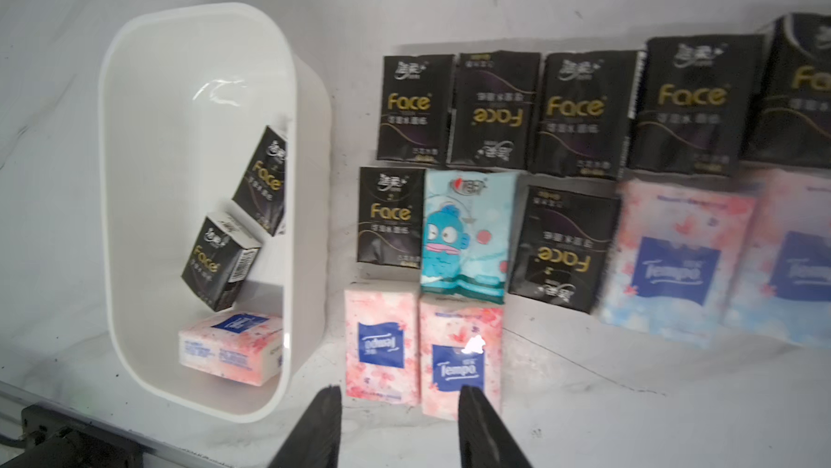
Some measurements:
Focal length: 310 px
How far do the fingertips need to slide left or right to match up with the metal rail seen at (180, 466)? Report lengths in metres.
Left by 0.228 metres
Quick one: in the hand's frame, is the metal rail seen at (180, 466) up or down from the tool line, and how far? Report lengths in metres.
Down by 0.260 metres
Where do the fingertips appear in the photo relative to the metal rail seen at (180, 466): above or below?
Above
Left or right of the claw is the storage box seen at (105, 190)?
Left
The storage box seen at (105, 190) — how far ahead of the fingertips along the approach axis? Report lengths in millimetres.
144 millimetres
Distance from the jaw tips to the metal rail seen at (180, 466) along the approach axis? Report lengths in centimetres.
12.0 centimetres
